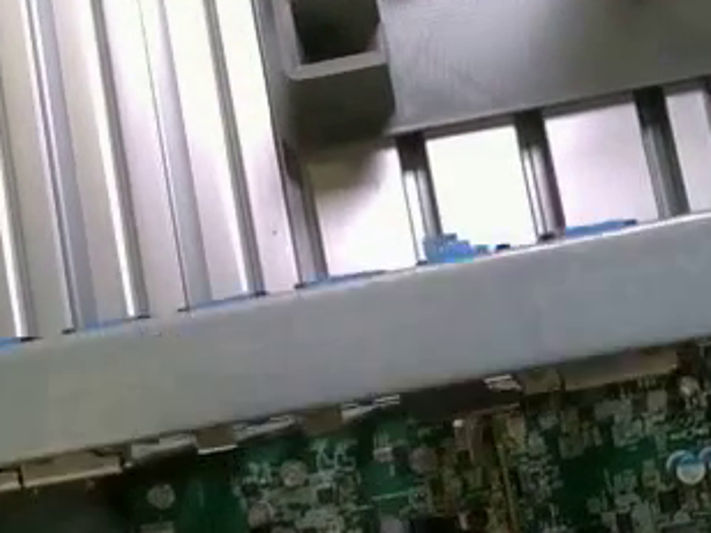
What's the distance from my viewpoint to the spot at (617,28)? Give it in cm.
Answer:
29.9
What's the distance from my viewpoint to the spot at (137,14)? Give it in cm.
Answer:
31.9
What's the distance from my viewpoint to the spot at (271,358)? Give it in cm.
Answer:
12.5
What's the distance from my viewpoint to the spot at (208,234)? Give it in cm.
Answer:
30.7
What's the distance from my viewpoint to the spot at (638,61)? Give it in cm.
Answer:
29.8
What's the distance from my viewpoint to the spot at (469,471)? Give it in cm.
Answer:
27.0
